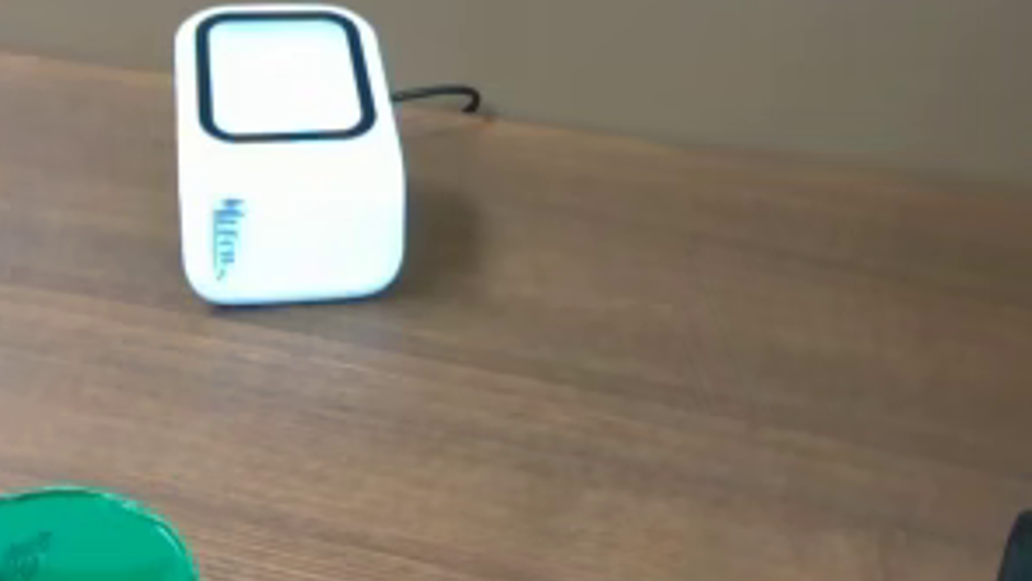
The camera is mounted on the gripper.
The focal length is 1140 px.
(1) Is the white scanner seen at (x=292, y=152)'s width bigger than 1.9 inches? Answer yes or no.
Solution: yes
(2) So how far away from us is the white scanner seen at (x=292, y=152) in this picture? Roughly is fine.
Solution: 45 centimetres
